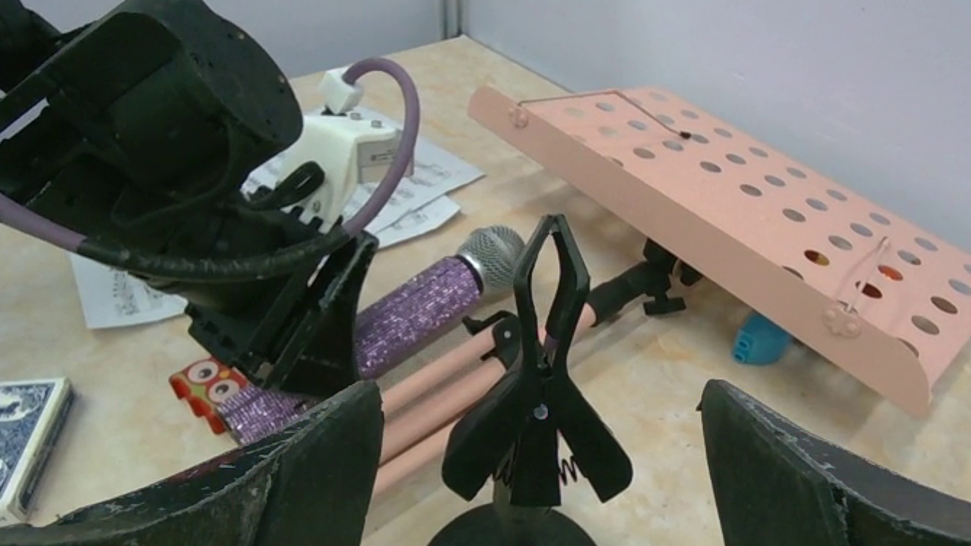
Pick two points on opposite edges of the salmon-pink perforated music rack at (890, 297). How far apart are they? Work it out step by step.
True span ≈ 39.8 cm
Edges: (576, 94), (962, 347)
Span in pixels = √((962 - 576)² + (347 - 94)²) = 462 px
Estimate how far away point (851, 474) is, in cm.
9.0
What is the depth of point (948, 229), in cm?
56.5
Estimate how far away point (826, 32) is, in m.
0.567
